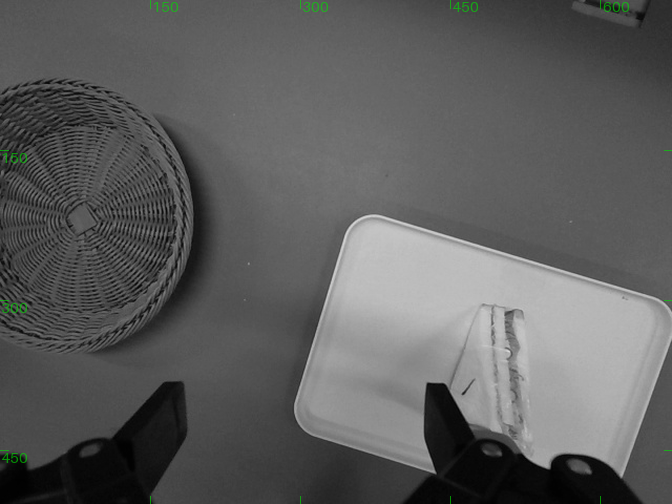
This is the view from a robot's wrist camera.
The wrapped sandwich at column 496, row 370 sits 40cm from the camera.
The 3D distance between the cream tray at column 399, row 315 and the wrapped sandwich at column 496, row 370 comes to 12cm.
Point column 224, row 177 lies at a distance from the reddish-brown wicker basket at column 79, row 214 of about 17cm.
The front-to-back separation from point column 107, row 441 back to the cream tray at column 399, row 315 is 36cm.
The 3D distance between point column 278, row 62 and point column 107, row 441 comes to 45cm.
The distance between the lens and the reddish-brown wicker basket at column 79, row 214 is 47cm.
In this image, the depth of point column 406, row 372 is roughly 47cm.
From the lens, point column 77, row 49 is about 47cm away.
